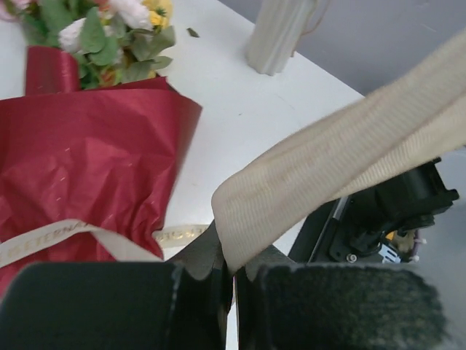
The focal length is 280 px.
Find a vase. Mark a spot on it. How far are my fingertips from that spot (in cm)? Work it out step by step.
Where the fingertips would meet: pixel (231, 213), depth ≈ 14.9 cm
Vase: pixel (282, 18), depth ≈ 43.8 cm
Forward = object depth − fingertip depth = 43.8 − 14.9 = 28.9 cm
Right of the fingertips ≈ 7.6 cm
Down from the fingertips ≈ -27.0 cm
Straight-line distance = √(forward² + right² + down²) = √(28.9² + 7.6² + (-27.0)²) = 40.3 cm
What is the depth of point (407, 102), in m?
0.071
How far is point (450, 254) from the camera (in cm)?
47.4
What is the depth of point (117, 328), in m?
0.029
